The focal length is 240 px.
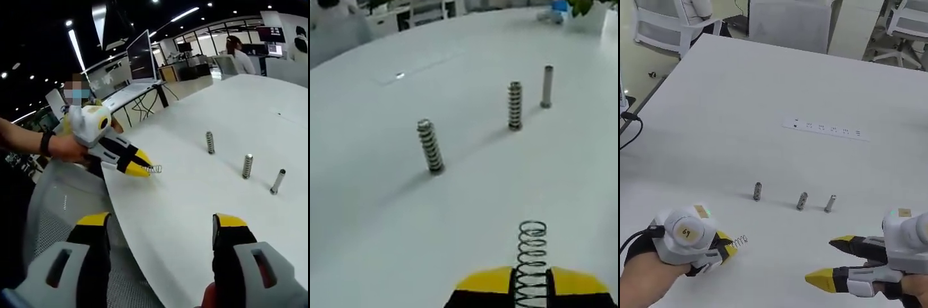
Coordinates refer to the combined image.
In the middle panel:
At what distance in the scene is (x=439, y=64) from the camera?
505 millimetres

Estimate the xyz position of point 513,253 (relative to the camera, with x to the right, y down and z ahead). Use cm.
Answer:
(3.4, 7.5, 16.7)

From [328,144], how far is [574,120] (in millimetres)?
359

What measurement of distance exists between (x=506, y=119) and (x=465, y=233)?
16.7 cm

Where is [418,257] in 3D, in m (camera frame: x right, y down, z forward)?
(-0.041, 0.080, 0.177)

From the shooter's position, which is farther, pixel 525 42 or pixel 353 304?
pixel 525 42

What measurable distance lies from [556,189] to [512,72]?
283 mm

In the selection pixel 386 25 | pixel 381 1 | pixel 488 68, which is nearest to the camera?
pixel 488 68

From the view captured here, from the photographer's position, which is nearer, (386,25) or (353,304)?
(353,304)

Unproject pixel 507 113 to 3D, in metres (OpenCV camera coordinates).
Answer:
(0.056, -0.053, 0.311)

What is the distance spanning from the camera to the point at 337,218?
0.727ft

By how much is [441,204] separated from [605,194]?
0.492 feet

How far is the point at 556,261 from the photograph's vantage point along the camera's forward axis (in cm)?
15.3

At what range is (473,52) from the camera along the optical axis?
54.6cm

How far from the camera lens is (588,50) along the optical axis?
0.511 m

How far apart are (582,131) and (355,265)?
11.06 inches

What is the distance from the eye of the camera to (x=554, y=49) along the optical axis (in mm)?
526

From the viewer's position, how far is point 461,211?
206 millimetres

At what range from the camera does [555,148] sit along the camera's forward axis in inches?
9.64

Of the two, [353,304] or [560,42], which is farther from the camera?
[560,42]

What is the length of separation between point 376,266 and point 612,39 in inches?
32.75

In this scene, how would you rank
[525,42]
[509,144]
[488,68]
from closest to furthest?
[509,144] < [488,68] < [525,42]

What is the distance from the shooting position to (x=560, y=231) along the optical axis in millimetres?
171
